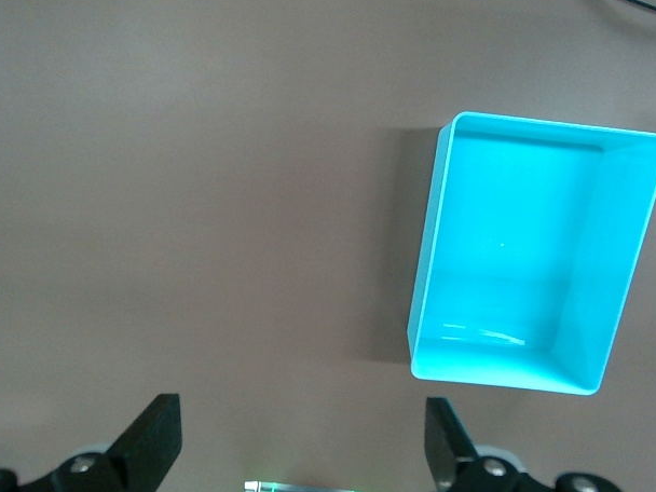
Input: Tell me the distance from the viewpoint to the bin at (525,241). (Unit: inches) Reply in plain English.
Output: The bin at (525,241) appears at a camera distance of 22.6 in.
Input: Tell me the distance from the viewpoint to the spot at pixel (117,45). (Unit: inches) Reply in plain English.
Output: The spot at pixel (117,45) appears at a camera distance of 20.9 in.
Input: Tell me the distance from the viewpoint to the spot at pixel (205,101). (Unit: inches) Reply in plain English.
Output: The spot at pixel (205,101) appears at a camera distance of 21.4 in.
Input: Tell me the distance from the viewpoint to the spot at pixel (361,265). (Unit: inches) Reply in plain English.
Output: The spot at pixel (361,265) appears at a camera distance of 23.2 in.
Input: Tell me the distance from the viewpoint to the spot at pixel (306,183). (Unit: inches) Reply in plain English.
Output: The spot at pixel (306,183) appears at a camera distance of 22.2 in.
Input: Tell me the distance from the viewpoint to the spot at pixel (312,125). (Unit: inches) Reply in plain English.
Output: The spot at pixel (312,125) appears at a camera distance of 21.5 in.
